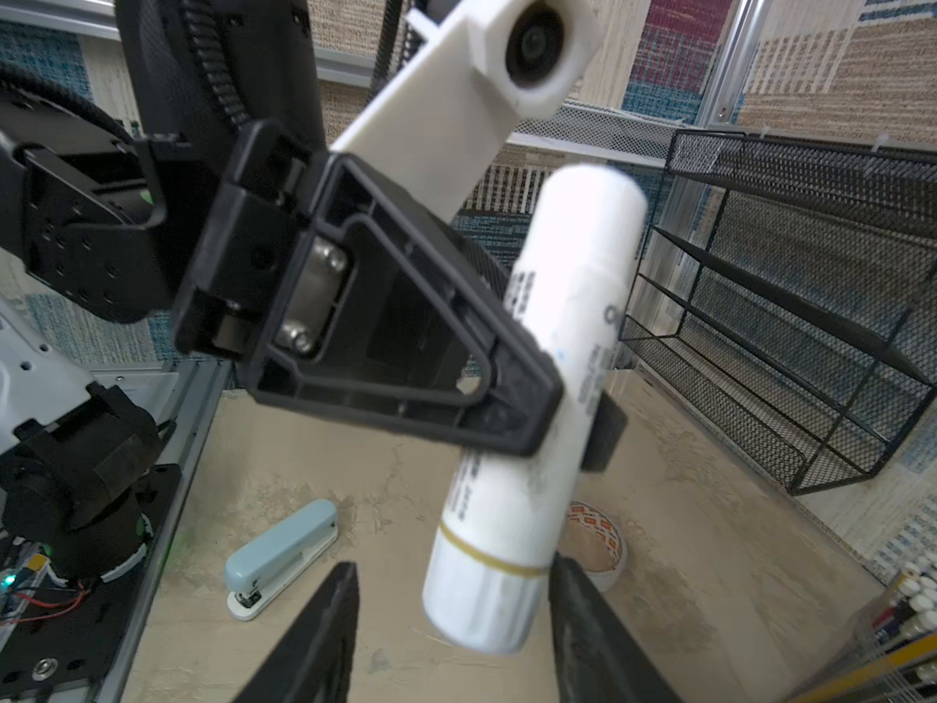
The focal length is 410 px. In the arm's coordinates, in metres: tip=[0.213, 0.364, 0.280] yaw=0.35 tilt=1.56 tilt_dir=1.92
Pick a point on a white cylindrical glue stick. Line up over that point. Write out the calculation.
White cylindrical glue stick: at (504, 515)
Spot straight below the gripper: (451, 588)
Offset right in the picture ≈ 0.006 m
Offset up in the picture ≈ -0.004 m
Picture right, in the arm's axes = (cos(yaw), sin(yaw)) = (cos(0.35), sin(0.35)) = (0.939, 0.343)
Picture up, in the arm's axes = (-sin(yaw), cos(yaw)) = (-0.343, 0.939)
Move = offset right × picture right + offset up × picture up = 0.006 × (0.939, 0.343) + (-0.004) × (-0.343, 0.939) = (0.007, -0.002) m
Goal = tip + move = (0.213, 0.364) + (0.007, -0.002) = (0.220, 0.362) m
Distance to move = √(0.007² + (-0.002)²) = 0.007 m
Already lined up (within 0.02 m)? 0.007 < 0.02, so yes
